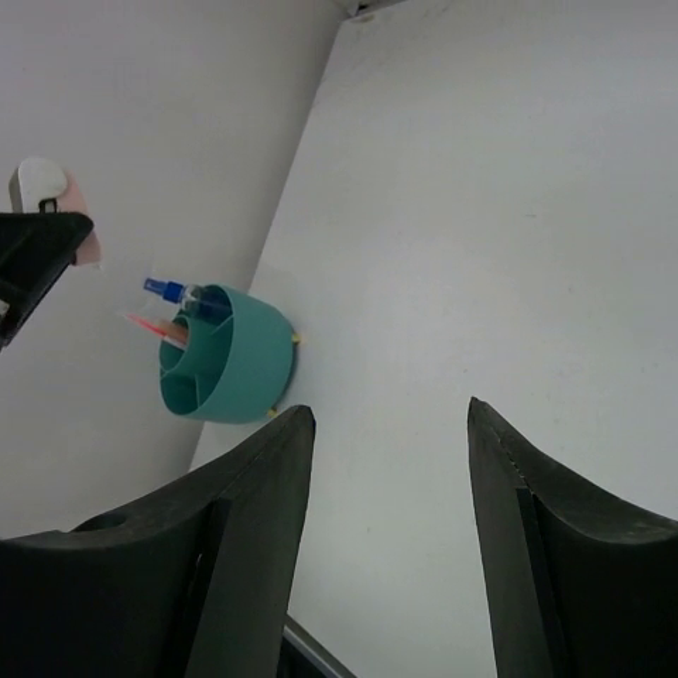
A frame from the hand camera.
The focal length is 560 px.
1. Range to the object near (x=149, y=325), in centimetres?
58.7 cm
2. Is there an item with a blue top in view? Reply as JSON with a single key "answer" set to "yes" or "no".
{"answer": "yes"}
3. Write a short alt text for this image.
Dark gripper fingers above a white surface with a teal compartmented holder near the wall.
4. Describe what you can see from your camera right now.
A teal organizer with several compartments stands on a plain white surface near a pale wall, holding a few items, including one with a blue top. Two dark gripper fingers reach in from the bottom of the view. Another dark object with a pale piece at its end pokes in from the left.
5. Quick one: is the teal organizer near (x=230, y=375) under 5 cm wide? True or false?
false
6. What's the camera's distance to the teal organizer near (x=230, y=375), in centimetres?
55.5 cm
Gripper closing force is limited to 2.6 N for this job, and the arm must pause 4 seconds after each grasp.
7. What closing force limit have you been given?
2.6 N
